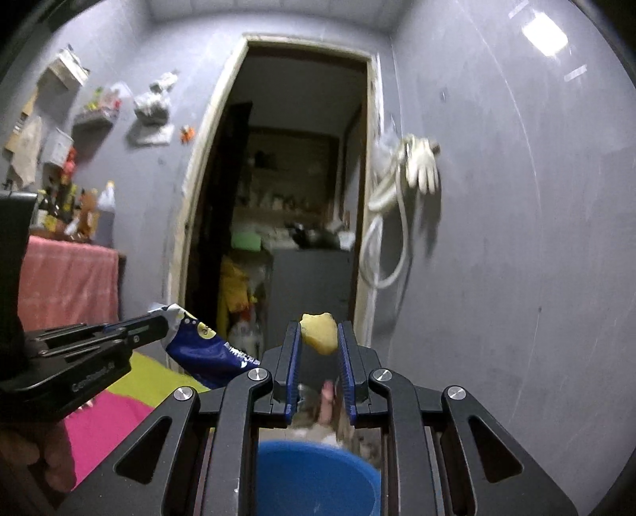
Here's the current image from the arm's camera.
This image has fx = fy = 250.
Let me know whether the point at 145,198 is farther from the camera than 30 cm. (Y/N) Y
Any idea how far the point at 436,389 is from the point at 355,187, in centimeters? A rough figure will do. Close to 144 cm.
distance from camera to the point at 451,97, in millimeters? 560 mm.
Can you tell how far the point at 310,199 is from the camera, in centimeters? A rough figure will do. 217 cm from the camera.
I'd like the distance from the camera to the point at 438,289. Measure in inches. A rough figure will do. The point at 438,289 sits about 26 in away.
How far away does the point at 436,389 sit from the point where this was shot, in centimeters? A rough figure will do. Depth: 57 cm.
